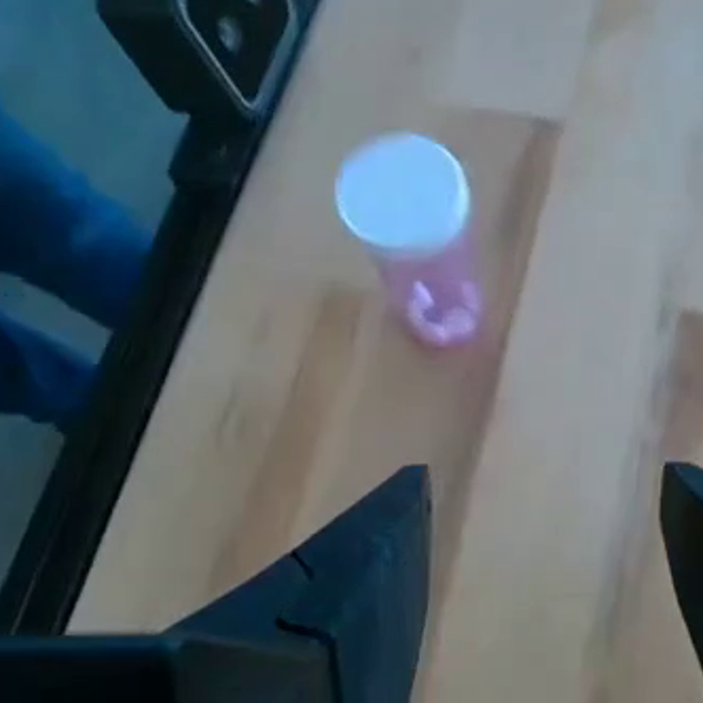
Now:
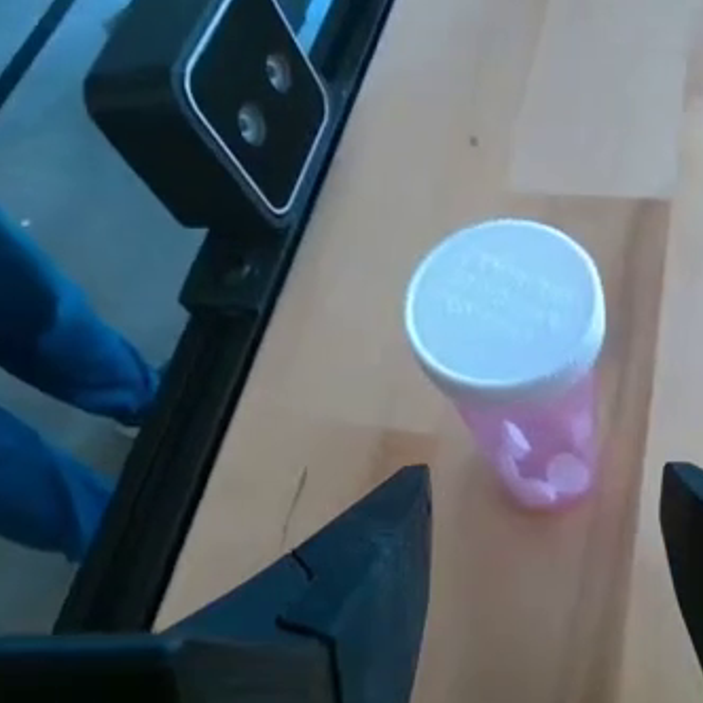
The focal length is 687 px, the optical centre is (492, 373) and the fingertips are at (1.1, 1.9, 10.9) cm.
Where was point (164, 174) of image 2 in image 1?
[157, 69]
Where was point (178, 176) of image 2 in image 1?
[169, 71]
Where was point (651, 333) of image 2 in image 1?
[531, 232]
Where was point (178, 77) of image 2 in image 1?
out of view
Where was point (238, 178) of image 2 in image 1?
[218, 77]
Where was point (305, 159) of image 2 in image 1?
[271, 62]
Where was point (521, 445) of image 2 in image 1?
[427, 300]
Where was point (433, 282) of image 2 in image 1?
[358, 177]
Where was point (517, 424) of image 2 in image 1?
[424, 284]
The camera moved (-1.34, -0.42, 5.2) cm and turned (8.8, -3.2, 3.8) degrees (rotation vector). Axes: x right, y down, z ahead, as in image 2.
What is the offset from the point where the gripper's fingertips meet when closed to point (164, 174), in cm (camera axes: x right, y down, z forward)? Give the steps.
Match in image 1: (157, 69)
Lens distortion: small
With the camera's turn undone = (157, 69) rotated by (-8.8, 3.2, -3.8) degrees = (204, 213)
Disparity in x = 204 - 164 = 40 px
Pixels from centre = 204 - 492 = -288 px
Depth = (focal length * move right - pixels from centre * move ahead) / disparity = (687 * (-1.34) - (-288) * 5.2) / 40 = (-920.58 - (-1497.6)) / 40 = 577.02 / 40 = 14.4 cm
Right of the camera = (x - centre x) * depth / focal length = (164 - 492) * 14.4 / 687 = -6.9 cm
Down from the camera = (y - centre y) * depth / focal length = (174 - 373) * 14.4 / 687 = -4.2 cm
Offset = (right, down, depth) - fingertips = (-6.9, -4.2, 14.4) - (1.1, 1.9, 10.9) = (-8.0, -6.1, 3.5) cm
Is that point where the fingertips would close? no
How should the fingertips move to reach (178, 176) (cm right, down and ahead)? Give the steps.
Match in image 1: (169, 71)
Lens distortion: small, but the point shifts too little to triangulate reliably
Depth by eye ~ 15.0 cm
Right of the camera = (x - centre x) * depth / focal length = (178 - 492) * 15.0 / 687 = -6.9 cm
Down from the camera = (y - centre y) * depth / focal length = (176 - 373) * 15.0 / 687 = -4.3 cm
Offset = (right, down, depth) - fingertips = (-6.9, -4.3, 15.0) - (1.1, 1.9, 10.9) = (-8.0, -6.2, 4.1) cm
Is that point where the fingertips would close? no
